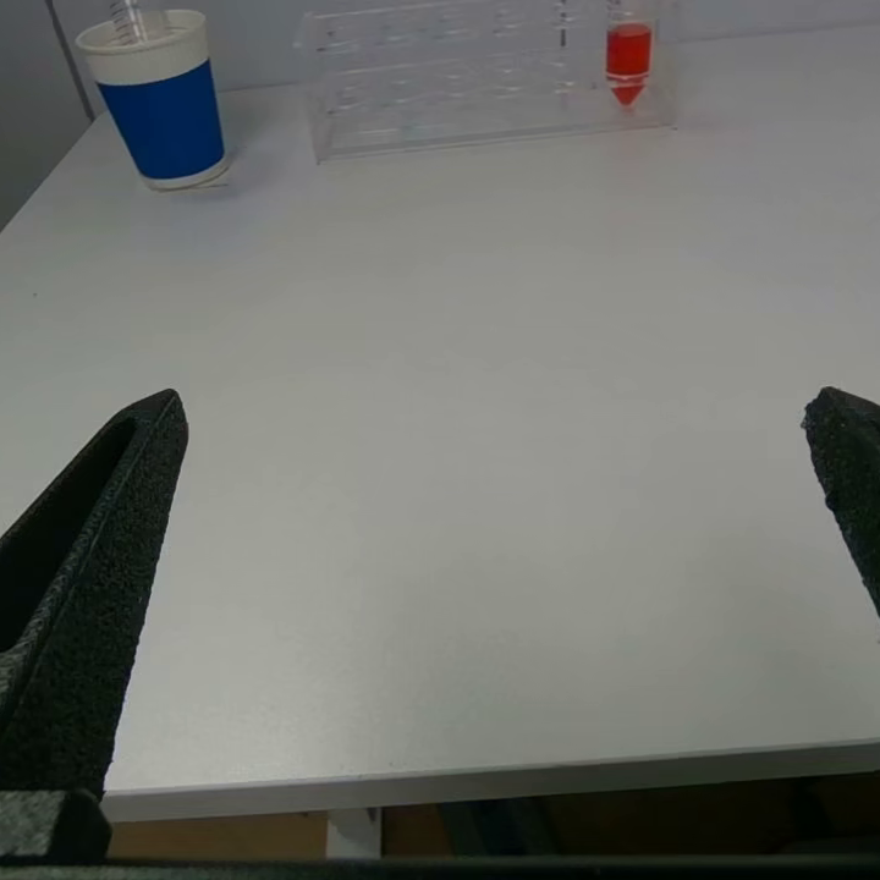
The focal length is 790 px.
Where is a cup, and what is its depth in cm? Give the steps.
Location: (153, 77)
Edges: (108, 111), (214, 92)
Size in pixels = √((214 − 108)² + (111 − 92)²) = 108 px
Real size ≈ 6.7 cm
Distance = focal length × real size ÷ size in pixels = 790 × 6.7 ÷ 108 = 49.0 cm
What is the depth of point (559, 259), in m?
0.41
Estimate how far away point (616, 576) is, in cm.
26.1
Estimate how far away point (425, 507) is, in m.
0.29
